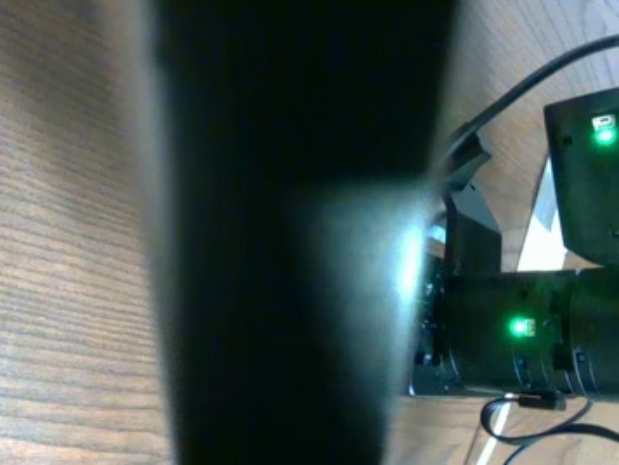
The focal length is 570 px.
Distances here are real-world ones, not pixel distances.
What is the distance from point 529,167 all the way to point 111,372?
0.442 metres

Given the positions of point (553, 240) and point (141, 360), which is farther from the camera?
point (553, 240)

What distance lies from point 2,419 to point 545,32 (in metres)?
0.525

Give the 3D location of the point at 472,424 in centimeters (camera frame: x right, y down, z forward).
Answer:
(16.1, 19.1, 56.4)

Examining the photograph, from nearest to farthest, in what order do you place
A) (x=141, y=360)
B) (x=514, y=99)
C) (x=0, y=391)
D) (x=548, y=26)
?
(x=0, y=391)
(x=141, y=360)
(x=514, y=99)
(x=548, y=26)

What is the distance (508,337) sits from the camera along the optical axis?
0.796 ft

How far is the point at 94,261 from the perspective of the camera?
235mm

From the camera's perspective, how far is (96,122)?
0.741 ft

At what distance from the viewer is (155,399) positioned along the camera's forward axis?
0.271m

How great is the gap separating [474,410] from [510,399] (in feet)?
1.038

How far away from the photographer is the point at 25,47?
0.201 m

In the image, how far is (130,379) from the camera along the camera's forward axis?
258 mm

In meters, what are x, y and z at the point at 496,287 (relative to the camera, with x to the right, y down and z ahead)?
(0.083, 0.025, 0.256)

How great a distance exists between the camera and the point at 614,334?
0.217 meters

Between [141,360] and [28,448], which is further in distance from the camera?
[141,360]

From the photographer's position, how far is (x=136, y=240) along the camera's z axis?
24.8 cm

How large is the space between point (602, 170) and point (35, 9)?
21.5 cm

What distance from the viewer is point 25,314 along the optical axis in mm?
216

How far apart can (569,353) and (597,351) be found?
0.010 m

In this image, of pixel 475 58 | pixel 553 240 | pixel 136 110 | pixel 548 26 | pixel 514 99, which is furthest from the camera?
pixel 553 240

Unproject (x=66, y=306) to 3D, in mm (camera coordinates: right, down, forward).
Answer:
(-102, 31, 228)

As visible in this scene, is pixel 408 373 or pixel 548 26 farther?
pixel 548 26

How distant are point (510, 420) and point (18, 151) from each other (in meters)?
0.599
